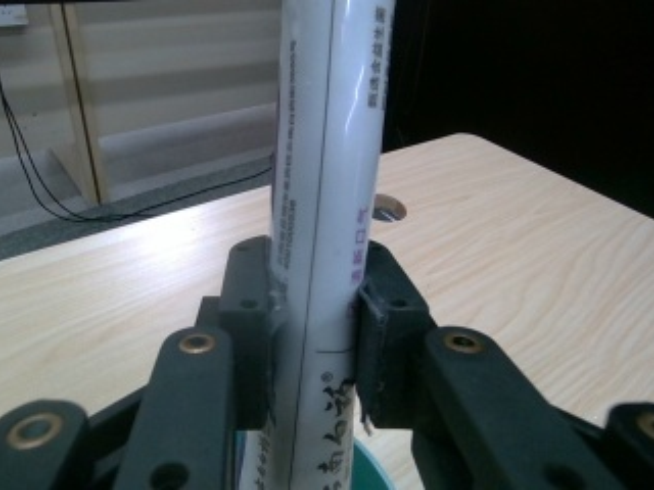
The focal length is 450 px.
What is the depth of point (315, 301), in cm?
8.2
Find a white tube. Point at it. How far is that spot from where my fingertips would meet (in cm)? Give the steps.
Where the fingertips would meet: at (301, 274), depth ≈ 11.4 cm
White tube: at (334, 29), depth ≈ 7.2 cm
Forward = object depth − fingertip depth = 7.2 − 11.4 = -4.2 cm
Right of the fingertips ≈ 0.2 cm
Down from the fingertips ≈ -4.3 cm
Total distance = √(forward² + right² + down²) = √((-4.2)² + 0.2² + (-4.3)²) = 6.0 cm
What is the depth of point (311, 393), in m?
0.084
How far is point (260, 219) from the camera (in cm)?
41.4
